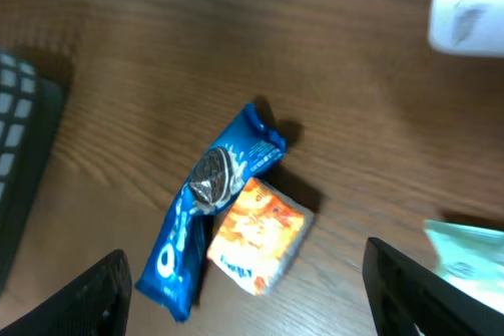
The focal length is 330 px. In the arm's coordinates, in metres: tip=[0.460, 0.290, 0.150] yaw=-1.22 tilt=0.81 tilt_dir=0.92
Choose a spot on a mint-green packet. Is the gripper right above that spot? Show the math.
Mint-green packet: pixel (502, 267)
Going straight down, the gripper lands at: (348, 249)
Gap right in the image ≈ 0.081 m
Gap up in the image ≈ -0.004 m
Image right, in the arm's axes = (cos(yaw), sin(yaw)) = (cos(-1.22), sin(-1.22)) = (0.344, -0.939)
Image up, in the arm's axes = (-sin(yaw), cos(yaw)) = (0.939, 0.344)
Move = gap right × image right + gap up × image up = 0.081 × (0.344, -0.939) + (-0.004) × (0.939, 0.344) = (0.024, -0.077) m
Target = tip + move = (0.460, 0.290) + (0.024, -0.077) = (0.484, 0.213) m
Length of the move = √(0.024² + (-0.077)²) = 0.081 m
Lined up (within 0.02 m)? 0.081 ≥ 0.02, so no
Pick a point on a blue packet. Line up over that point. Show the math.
Blue packet: pixel (247, 148)
Going straight down, the gripper lands at: (348, 249)
Gap right in the image ≈ -0.063 m
Gap up in the image ≈ 0.073 m
Image right, in the arm's axes = (cos(yaw), sin(yaw)) = (cos(-1.22), sin(-1.22)) = (0.344, -0.939)
Image up, in the arm's axes = (-sin(yaw), cos(yaw)) = (0.939, 0.344)
Move = gap right × image right + gap up × image up = -0.063 × (0.344, -0.939) + 0.073 × (0.939, 0.344) = (0.047, 0.084) m
Target = tip + move = (0.460, 0.290) + (0.047, 0.084) = (0.507, 0.374) m
Length of the move = √(0.047² + 0.084²) = 0.096 m
Lined up to begin with (within 0.02 m)? 0.096 ≥ 0.02, so no
